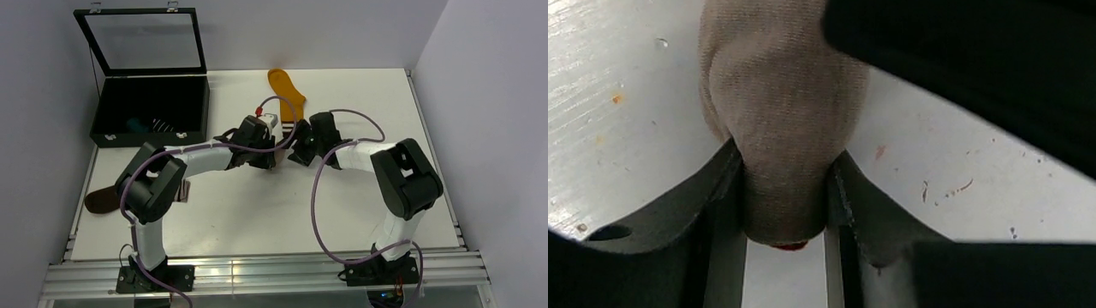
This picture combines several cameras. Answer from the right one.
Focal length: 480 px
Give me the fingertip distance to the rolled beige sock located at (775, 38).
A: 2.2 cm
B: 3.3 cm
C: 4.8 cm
C
